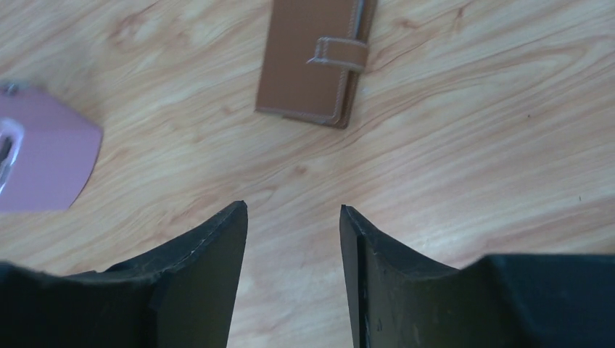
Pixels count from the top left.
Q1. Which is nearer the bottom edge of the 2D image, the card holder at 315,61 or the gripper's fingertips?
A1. the gripper's fingertips

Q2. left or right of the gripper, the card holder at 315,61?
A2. right

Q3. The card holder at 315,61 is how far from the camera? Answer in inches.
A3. 9.2

